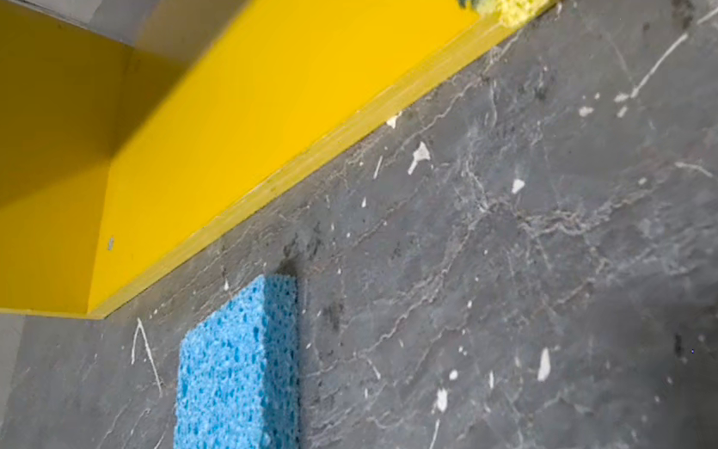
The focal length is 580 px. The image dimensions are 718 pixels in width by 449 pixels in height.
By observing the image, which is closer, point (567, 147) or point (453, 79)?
point (567, 147)

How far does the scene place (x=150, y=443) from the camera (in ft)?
1.086

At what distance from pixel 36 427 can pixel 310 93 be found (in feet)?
1.375

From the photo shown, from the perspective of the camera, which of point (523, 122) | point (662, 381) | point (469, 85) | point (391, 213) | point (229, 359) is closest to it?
point (662, 381)

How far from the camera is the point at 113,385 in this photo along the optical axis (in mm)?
401

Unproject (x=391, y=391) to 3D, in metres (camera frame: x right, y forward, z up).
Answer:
(0.012, 0.182, -0.047)

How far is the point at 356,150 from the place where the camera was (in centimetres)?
22.3

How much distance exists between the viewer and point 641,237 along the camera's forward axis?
0.119 metres

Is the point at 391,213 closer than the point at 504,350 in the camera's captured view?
No

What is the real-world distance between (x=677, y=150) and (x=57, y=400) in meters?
0.492

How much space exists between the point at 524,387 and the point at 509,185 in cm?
5.0

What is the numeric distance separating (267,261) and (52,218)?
0.234 metres

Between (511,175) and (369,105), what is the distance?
0.067m

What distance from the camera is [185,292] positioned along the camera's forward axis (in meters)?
0.335

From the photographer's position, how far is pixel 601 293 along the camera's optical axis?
12.5cm

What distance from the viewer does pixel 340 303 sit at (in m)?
0.215

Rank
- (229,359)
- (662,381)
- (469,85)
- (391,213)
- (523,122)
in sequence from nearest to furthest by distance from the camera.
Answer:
(662,381)
(523,122)
(469,85)
(391,213)
(229,359)

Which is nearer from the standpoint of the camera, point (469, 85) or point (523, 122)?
point (523, 122)

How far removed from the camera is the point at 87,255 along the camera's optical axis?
44.4 cm

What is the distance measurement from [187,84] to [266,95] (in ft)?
0.349

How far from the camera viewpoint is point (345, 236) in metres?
0.220

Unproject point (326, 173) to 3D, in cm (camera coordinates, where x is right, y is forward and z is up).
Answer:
(-1.1, 24.0, 2.0)

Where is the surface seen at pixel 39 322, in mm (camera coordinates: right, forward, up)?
(-272, 606, -79)
